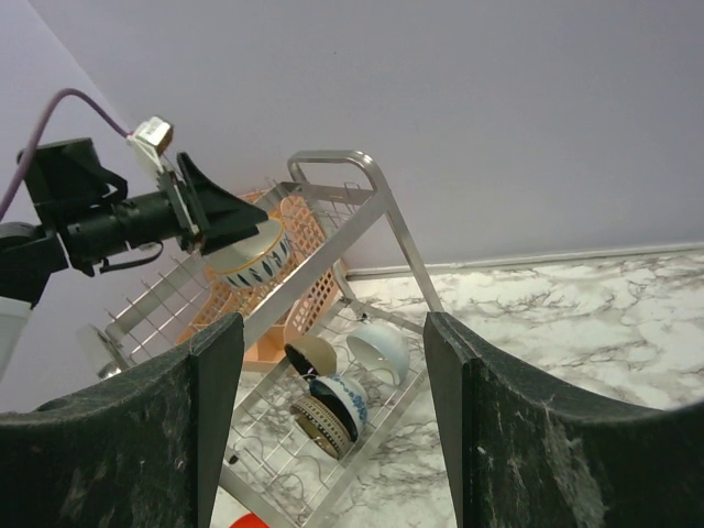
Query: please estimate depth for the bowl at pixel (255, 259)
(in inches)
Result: Seen from the camera, the bowl at pixel (255, 259) lies at a depth of 20.5 in.
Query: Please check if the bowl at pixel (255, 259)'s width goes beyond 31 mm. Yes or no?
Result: yes
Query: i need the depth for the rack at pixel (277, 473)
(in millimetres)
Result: In this image, the depth of the rack at pixel (277, 473) is roughly 752 mm.
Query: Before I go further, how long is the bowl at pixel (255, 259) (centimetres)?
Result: The length of the bowl at pixel (255, 259) is about 10.0 cm.
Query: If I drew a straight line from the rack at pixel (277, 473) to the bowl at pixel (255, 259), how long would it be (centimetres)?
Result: In the real scene, the rack at pixel (277, 473) and the bowl at pixel (255, 259) are separated by 43.8 cm, point to point.
